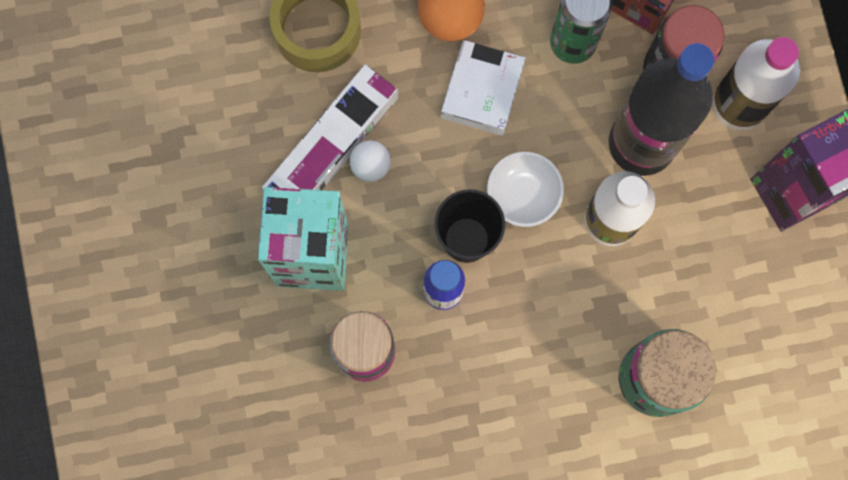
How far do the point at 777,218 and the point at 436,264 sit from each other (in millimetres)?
389

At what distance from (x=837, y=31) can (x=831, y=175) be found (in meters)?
0.704

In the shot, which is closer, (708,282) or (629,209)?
(629,209)

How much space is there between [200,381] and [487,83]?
0.447 metres

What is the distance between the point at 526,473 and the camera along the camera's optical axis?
4.745 feet

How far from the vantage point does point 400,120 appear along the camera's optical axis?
1513 millimetres

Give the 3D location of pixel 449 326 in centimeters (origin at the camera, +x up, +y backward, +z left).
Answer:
(-9.3, -147.3, -2.8)

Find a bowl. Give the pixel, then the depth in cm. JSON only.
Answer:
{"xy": [526, 188], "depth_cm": 149.6}

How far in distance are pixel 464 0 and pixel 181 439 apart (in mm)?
558

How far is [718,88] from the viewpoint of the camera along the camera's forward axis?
148.8 centimetres

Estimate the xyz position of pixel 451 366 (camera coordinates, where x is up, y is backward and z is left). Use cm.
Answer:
(-13.6, -146.6, -3.0)

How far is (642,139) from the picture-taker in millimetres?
1374

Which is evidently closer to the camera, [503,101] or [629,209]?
[629,209]

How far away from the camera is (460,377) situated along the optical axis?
4.802ft

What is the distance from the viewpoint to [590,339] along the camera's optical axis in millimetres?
1471

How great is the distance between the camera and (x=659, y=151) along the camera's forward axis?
139.3 cm

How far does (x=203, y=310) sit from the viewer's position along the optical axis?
1.475 metres
